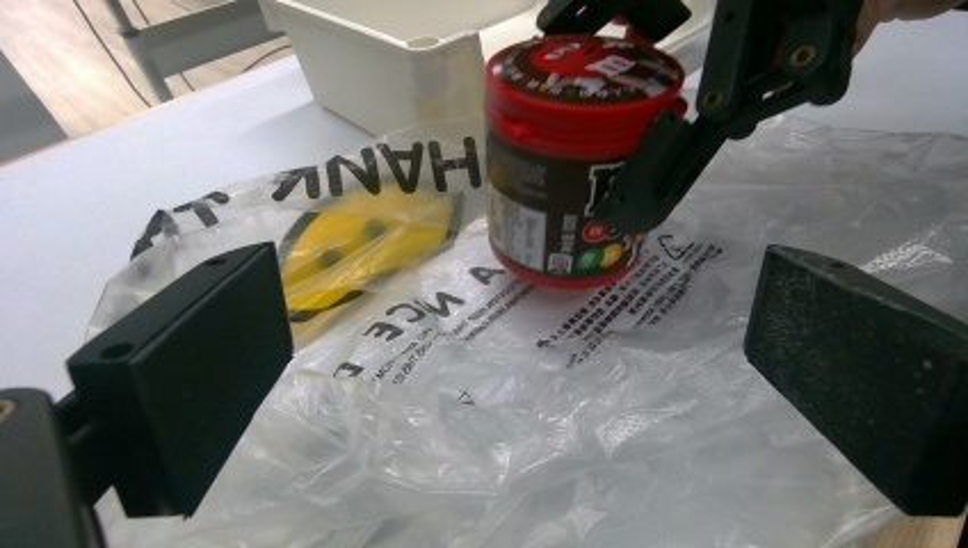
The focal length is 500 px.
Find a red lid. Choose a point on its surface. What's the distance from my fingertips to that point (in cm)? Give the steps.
Where the fingertips would meet: pixel (528, 283), depth ≈ 11.2 cm
Red lid: pixel (578, 87), depth ≈ 14.9 cm
Forward = object depth - fingertip depth = 14.9 - 11.2 = 3.7 cm
Right of the fingertips ≈ 1.9 cm
Down from the fingertips ≈ -5.8 cm
Distance = √(forward² + right² + down²) = √(3.7² + 1.9² + (-5.8)²) = 7.1 cm
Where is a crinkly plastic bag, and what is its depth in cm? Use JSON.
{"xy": [496, 412], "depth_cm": 14.3}
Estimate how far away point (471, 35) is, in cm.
24.0
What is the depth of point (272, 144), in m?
0.344
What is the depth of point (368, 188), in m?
0.234
